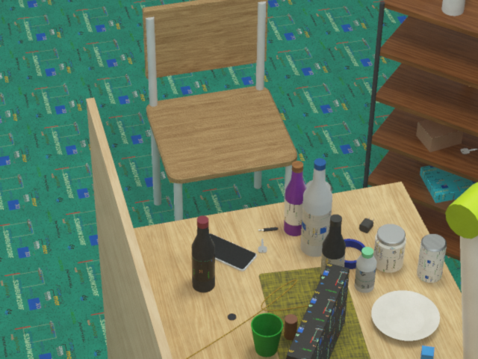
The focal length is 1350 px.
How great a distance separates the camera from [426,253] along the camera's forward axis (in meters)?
3.478

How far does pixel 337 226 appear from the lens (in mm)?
3387

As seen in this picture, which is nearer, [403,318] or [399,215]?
[403,318]

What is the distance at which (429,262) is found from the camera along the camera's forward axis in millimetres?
3494

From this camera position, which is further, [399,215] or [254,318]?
[399,215]

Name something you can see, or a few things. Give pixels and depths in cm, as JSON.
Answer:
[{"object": "plate", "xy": [405, 315], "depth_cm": 345.3}, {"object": "cube", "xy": [427, 352], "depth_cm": 332.4}]

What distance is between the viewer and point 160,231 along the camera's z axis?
145.03 inches

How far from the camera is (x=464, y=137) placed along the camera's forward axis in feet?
15.274

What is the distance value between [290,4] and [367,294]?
2.657 meters

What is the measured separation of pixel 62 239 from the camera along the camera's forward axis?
482.0cm

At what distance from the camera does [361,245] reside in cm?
361.5

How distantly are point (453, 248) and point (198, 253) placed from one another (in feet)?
5.272

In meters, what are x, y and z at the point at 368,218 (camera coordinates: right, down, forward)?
(0.355, 0.107, 3.705)

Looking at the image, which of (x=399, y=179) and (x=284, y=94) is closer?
(x=399, y=179)

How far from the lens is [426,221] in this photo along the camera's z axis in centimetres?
488.1

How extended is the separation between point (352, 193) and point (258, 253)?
0.363 m

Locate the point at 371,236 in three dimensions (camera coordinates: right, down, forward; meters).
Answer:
(0.360, 0.155, 3.675)

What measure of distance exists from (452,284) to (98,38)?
2.633m
